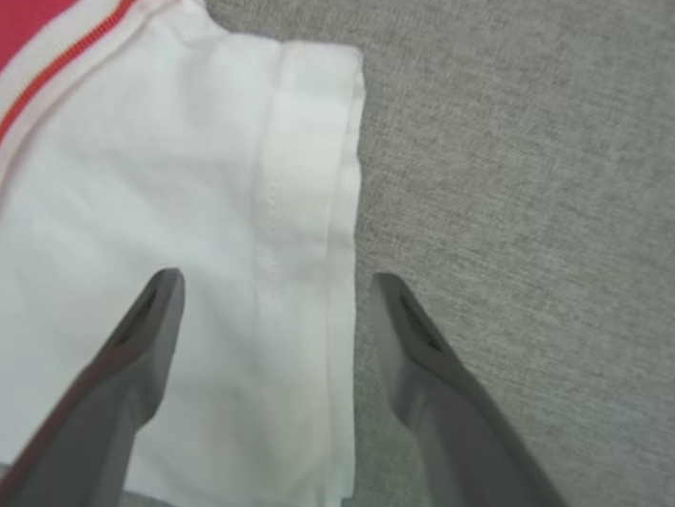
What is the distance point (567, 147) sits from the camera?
12.4 cm

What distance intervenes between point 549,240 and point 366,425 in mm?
65

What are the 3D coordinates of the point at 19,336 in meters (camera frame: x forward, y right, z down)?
(0.114, -0.085, 0.023)

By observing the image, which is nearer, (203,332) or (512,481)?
(512,481)

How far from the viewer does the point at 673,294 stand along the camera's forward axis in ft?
0.420

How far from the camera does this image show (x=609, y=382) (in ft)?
0.421

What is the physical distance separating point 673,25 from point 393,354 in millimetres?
110

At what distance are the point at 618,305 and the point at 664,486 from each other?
0.049m

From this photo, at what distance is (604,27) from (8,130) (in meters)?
0.149

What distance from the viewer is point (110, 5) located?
0.100 m

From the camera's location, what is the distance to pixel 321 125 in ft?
0.357

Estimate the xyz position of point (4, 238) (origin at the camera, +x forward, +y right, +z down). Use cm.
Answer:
(10.9, -8.6, -0.4)

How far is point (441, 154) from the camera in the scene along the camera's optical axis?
4.77 inches

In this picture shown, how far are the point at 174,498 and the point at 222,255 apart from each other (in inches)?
2.74

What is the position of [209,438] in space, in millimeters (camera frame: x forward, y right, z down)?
(119, -33, 48)

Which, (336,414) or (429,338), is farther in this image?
(336,414)

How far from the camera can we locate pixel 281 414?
0.117 meters

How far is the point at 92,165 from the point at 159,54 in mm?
31

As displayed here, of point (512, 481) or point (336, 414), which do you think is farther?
point (336, 414)

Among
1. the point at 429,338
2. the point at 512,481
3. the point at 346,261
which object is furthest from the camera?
the point at 346,261

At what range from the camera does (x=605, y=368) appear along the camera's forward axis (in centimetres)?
12.8

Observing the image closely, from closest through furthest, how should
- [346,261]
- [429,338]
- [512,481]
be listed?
[512,481] < [429,338] < [346,261]

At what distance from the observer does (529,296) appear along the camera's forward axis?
0.410 feet
